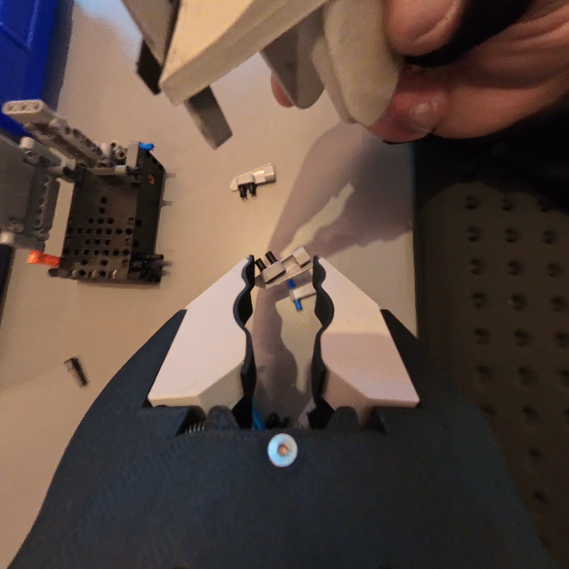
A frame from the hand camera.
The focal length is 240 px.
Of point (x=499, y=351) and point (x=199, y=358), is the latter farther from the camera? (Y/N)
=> N.
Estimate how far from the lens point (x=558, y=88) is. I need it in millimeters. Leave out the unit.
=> 110
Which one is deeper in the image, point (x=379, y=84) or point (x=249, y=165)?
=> point (x=249, y=165)
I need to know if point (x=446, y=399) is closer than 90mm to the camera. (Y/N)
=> Y.
